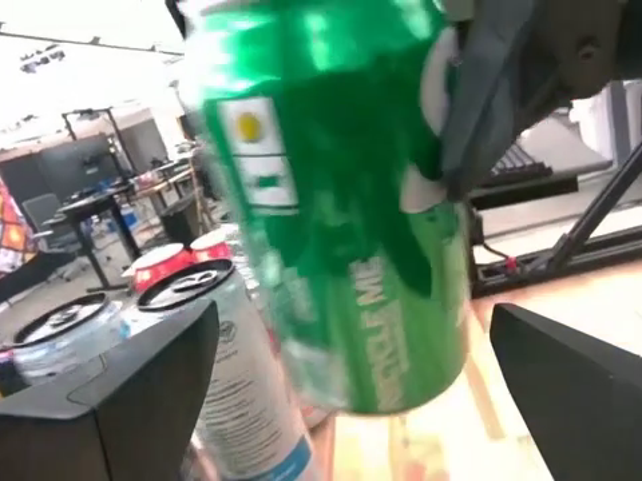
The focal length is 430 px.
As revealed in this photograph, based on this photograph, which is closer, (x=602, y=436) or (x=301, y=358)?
(x=602, y=436)

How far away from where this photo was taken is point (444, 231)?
9.7cm

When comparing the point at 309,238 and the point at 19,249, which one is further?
the point at 19,249

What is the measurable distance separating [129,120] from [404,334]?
5.409 m

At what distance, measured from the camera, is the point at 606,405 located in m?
0.070

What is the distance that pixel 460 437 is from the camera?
0.451 m

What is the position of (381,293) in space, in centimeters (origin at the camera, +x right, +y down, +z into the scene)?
(1.4, 1.2, 9.9)

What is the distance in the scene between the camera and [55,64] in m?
4.464

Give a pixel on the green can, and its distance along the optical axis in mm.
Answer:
[340,227], 91 mm

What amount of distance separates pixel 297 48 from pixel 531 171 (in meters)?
0.972

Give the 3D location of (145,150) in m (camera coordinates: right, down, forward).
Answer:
(-2.027, -1.039, 4.961)

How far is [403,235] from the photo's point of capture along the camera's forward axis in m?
0.093

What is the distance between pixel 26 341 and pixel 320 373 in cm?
18.9

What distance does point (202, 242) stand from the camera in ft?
1.486

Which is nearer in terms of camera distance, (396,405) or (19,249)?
(396,405)

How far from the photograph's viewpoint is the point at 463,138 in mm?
90

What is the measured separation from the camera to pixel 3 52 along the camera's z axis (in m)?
4.273

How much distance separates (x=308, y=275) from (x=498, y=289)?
653mm
